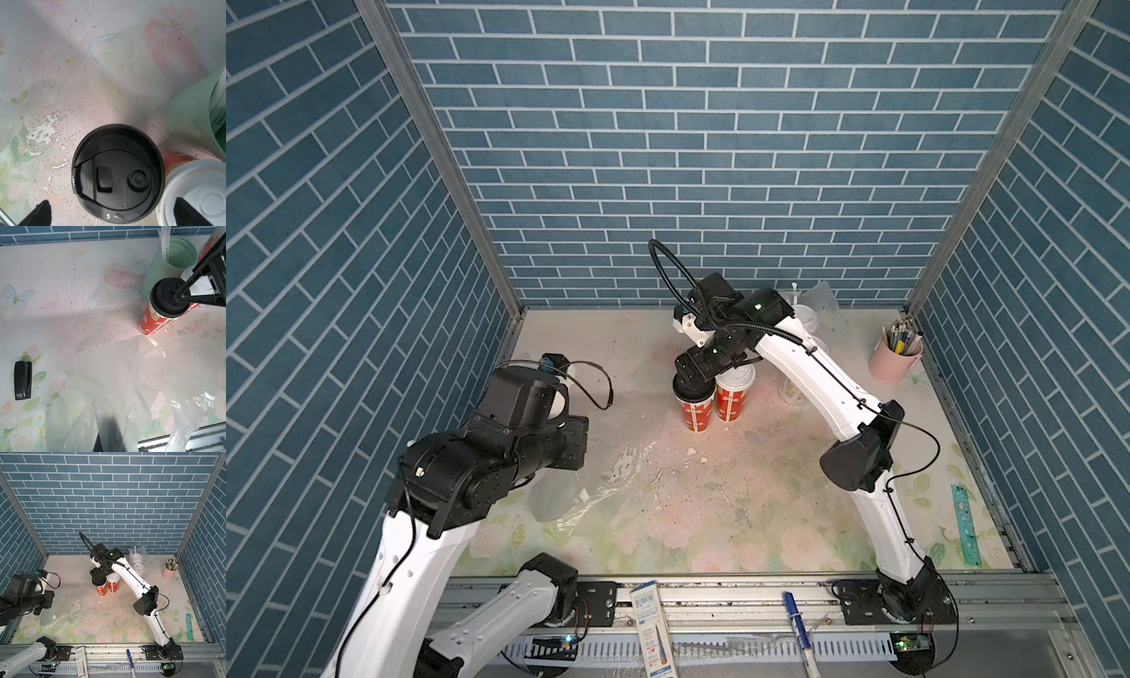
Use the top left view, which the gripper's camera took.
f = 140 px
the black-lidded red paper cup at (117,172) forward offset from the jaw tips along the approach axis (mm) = 26
